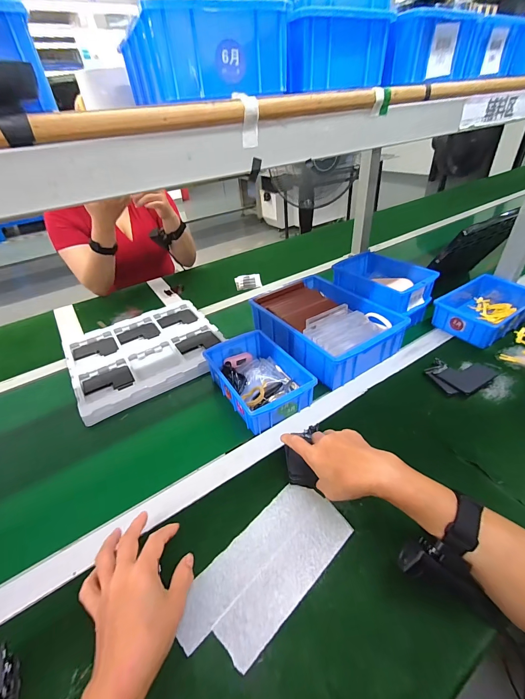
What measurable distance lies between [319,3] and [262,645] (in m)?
0.629

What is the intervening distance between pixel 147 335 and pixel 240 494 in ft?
1.482

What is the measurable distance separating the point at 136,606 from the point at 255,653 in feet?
0.421

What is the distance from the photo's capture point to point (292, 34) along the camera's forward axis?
12.20 inches

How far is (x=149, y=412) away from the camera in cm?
60.2

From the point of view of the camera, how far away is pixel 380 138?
14.69 inches

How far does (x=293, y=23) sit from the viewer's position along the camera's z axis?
0.301 meters

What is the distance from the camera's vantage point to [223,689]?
0.955 ft

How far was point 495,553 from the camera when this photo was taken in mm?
300

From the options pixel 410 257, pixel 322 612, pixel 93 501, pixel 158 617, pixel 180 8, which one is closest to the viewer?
pixel 180 8

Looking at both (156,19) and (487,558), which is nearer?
(156,19)

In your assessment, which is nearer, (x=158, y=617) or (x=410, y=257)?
(x=158, y=617)

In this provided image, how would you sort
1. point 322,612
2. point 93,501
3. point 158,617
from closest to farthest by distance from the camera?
1. point 158,617
2. point 322,612
3. point 93,501

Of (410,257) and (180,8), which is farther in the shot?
(410,257)

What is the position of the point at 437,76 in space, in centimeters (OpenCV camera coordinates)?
(21.9, -34.3, 39.1)

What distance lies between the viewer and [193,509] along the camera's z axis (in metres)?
0.429

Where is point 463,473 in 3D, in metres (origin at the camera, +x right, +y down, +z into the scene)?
(0.285, 0.176, 0.442)

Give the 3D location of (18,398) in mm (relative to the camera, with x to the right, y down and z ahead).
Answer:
(-480, 97, 613)

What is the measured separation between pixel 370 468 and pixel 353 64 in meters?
0.444

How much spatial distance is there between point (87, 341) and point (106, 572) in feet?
1.763

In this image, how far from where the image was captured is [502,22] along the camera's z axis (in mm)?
412

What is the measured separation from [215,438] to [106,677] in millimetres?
401

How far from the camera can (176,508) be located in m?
0.425
